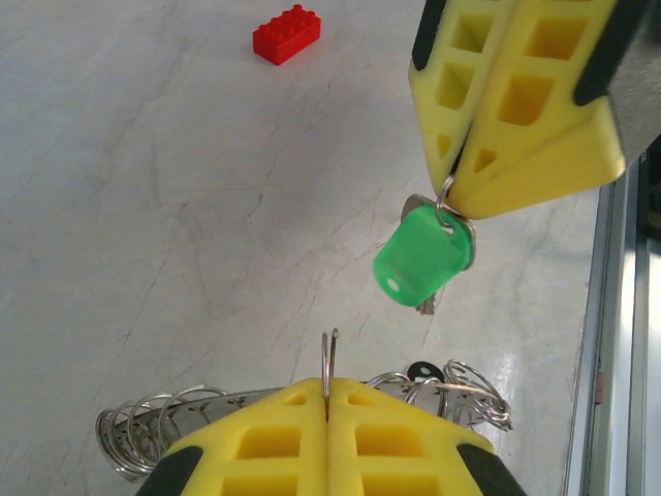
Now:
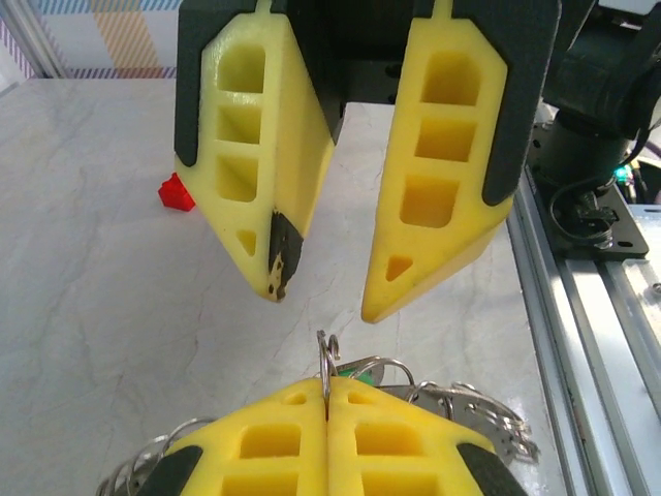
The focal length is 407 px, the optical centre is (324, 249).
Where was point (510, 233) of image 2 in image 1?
[600, 194]
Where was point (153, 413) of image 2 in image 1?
[209, 248]
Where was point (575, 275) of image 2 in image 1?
[652, 257]
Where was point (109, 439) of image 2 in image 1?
[166, 257]
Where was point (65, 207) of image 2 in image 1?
[152, 21]
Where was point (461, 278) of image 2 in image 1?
[535, 221]
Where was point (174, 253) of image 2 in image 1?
[255, 103]
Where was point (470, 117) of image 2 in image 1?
moved
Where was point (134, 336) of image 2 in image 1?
[203, 172]
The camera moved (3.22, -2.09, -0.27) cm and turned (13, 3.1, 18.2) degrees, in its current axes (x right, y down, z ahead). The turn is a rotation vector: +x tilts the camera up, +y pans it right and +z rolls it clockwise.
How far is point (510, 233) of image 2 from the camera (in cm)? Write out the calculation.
Same point in image 1: (600, 194)
Lens distortion: small
With the camera's turn undone = (600, 194) rotated by (-13, -3.1, -18.2) degrees = (548, 210)
Disparity in x = 548 - 510 = 38 px
Pixels from centre = 548 - 324 = 224 px
Depth = (focal length × move right - pixels from centre × move ahead) / disparity = (407 × 3.22 - 224 × (-0.27)) / 38 = (1310.54 - (-60.48)) / 38 = 1371.02 / 38 = 36.1 cm
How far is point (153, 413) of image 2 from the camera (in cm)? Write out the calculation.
Same point in image 1: (209, 248)
Lens distortion: small
With the camera's turn undone = (209, 248) rotated by (-13, -3.1, -18.2) degrees = (201, 383)
Disparity in x = 201 - 153 = 48 px
Pixels from centre = 201 - 324 = -123 px
Depth = (focal length × move right - pixels from centre × move ahead) / disparity = (407 × 3.22 - (-123) × (-0.27)) / 48 = (1310.54 - 33.21) / 48 = 1277.33 / 48 = 26.6 cm
